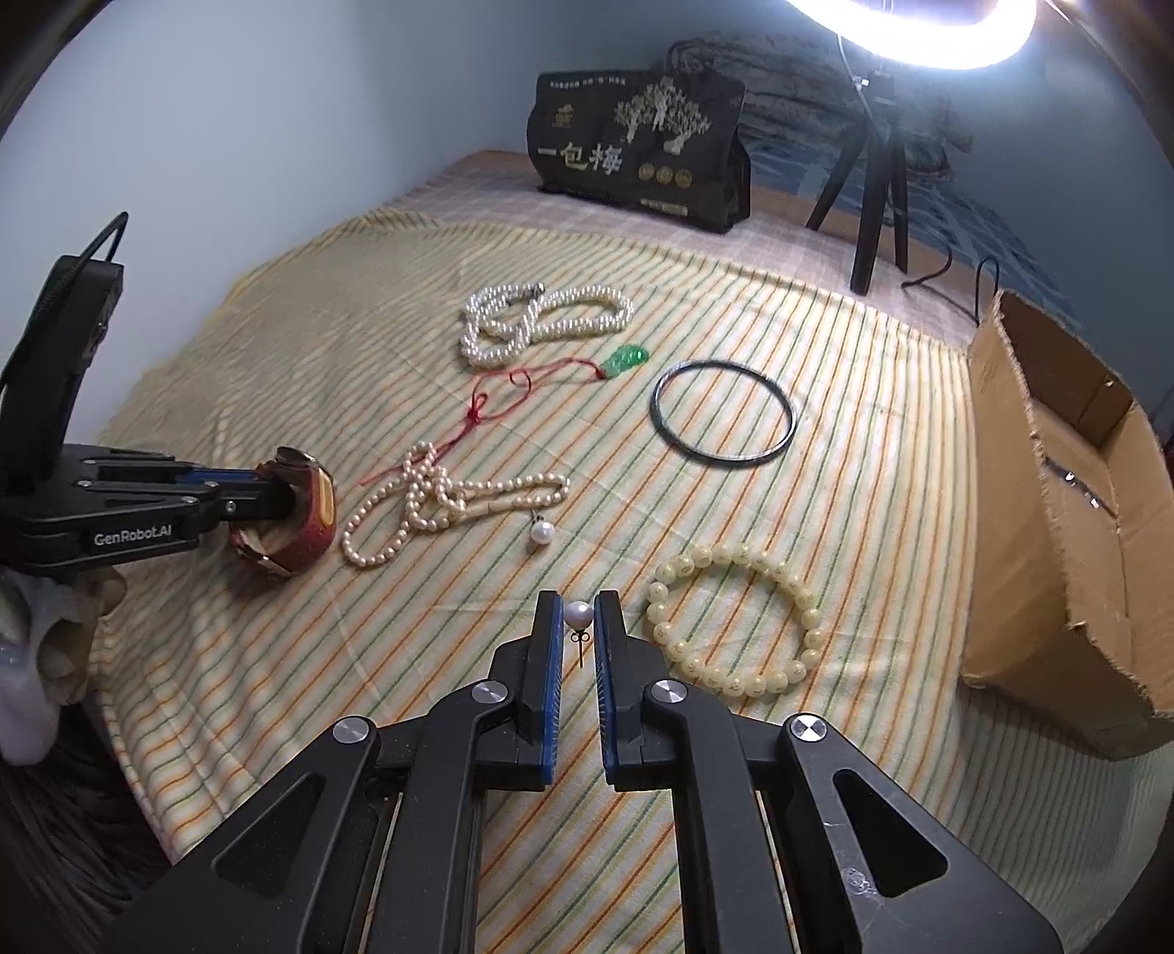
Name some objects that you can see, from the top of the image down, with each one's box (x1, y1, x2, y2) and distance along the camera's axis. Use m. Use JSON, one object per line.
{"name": "black packaging bag", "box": [527, 70, 750, 233], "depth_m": 0.309}
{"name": "white pearl necklace", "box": [460, 283, 635, 368], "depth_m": 0.251}
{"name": "white pearl necklace", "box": [340, 441, 569, 569], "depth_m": 0.183}

